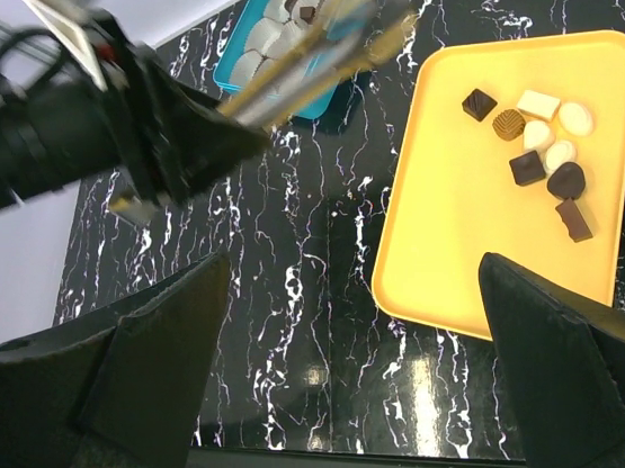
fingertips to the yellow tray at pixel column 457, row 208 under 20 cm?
no
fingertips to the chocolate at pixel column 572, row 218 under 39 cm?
yes
